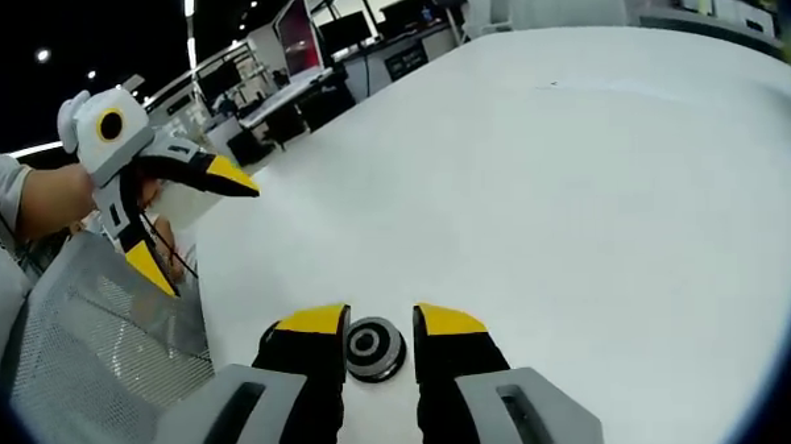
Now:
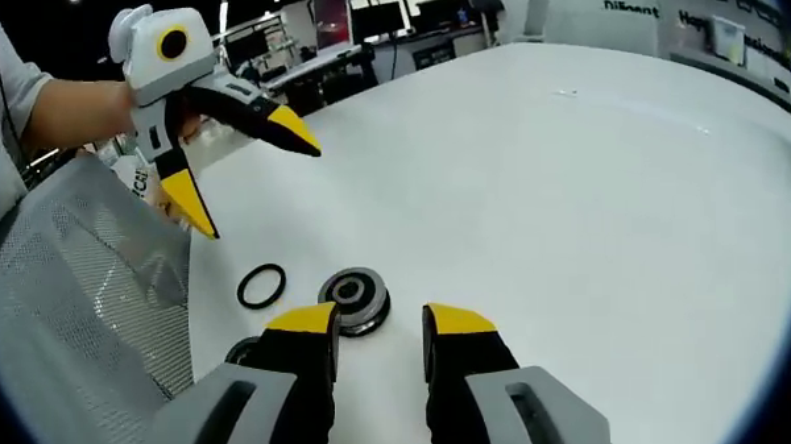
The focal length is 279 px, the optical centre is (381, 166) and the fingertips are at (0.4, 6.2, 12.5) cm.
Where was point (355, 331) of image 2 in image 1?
[376, 378]
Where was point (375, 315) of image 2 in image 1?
[392, 363]
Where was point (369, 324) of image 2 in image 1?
[387, 372]
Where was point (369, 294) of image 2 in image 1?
[385, 344]
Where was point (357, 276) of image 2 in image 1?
[371, 326]
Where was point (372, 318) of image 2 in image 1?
[389, 366]
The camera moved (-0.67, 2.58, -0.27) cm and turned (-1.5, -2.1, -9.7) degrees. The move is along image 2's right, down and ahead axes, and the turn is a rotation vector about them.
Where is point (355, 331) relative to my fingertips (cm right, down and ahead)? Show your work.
Same point in image 1: (376, 378)
Lens distortion: too large to triangulate
Estimated depth ≈ 13.8 cm
Right of the camera ≈ -1.5 cm
Down from the camera ≈ 9.3 cm
Offset = (right, down, depth) − fingertips = (-1.5, 9.3, 13.8) − (0.4, 6.2, 12.5) = (-1.9, 3.1, 1.3) cm
Would the fingertips close on that exact spot? no
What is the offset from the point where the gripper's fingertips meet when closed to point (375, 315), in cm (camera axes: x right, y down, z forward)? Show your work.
Same point in image 1: (392, 363)
Lens distortion: too large to triangulate
Estimated depth ≈ 13.9 cm
Right of the camera ≈ -0.3 cm
Down from the camera ≈ 8.3 cm
Offset = (right, down, depth) − fingertips = (-0.3, 8.3, 13.9) − (0.4, 6.2, 12.5) = (-0.7, 2.1, 1.4) cm
Would the fingertips close on that exact spot? no
